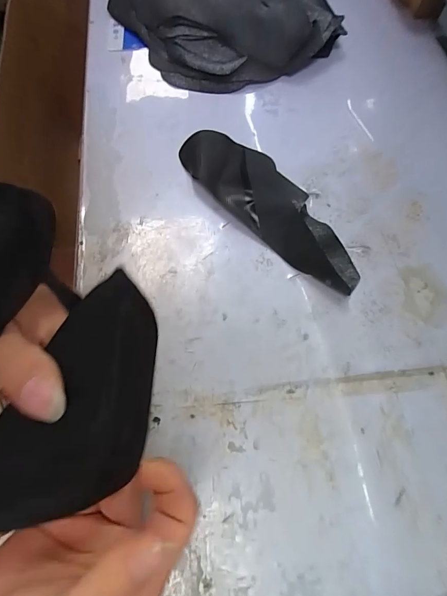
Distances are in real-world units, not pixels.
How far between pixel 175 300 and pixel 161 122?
22.3 cm

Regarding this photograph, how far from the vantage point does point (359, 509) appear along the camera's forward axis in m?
0.29

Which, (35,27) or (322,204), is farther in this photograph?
(35,27)

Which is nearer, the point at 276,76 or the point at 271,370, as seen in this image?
the point at 271,370

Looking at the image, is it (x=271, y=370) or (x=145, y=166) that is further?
(x=145, y=166)

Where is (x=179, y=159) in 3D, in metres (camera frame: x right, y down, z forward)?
(-0.051, -0.160, 0.390)

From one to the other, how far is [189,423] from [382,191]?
300mm

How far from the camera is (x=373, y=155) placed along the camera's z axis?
15.83 inches

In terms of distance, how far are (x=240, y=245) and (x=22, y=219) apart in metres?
0.23

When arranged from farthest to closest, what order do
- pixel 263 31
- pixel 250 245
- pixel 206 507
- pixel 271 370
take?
pixel 263 31
pixel 250 245
pixel 271 370
pixel 206 507

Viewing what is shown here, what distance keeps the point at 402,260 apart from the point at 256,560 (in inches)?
10.92

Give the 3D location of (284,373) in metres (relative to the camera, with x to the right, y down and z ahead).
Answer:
(0.051, 0.060, 0.323)

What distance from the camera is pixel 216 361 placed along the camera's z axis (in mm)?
326

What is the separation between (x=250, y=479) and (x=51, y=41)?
116.1cm

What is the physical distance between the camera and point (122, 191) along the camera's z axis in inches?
14.86

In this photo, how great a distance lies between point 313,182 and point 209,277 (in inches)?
6.18

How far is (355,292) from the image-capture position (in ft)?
1.13

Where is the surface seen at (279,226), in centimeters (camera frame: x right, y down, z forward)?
(5.4, -7.4, 35.2)

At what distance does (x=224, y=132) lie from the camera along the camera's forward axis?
0.39m

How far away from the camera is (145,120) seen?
1.337 ft

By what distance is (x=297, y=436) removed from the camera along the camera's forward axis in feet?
1.01

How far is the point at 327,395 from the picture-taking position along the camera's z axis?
318 millimetres

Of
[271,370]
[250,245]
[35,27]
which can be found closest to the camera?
[271,370]
